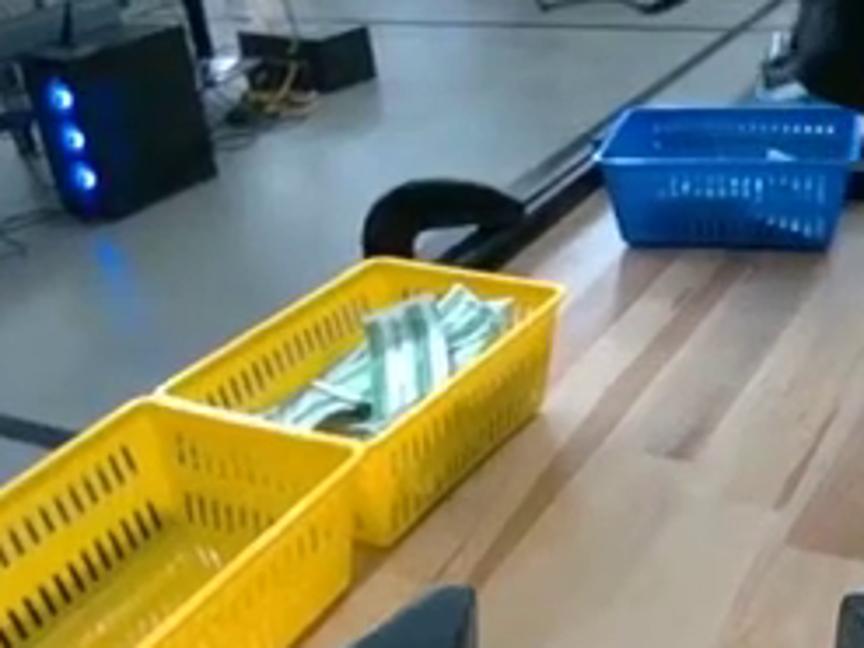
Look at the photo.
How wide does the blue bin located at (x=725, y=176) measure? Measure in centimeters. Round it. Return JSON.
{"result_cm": 14}
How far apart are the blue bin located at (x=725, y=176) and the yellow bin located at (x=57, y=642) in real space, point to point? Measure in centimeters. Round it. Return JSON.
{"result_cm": 44}
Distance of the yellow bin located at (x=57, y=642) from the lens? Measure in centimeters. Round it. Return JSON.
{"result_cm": 41}
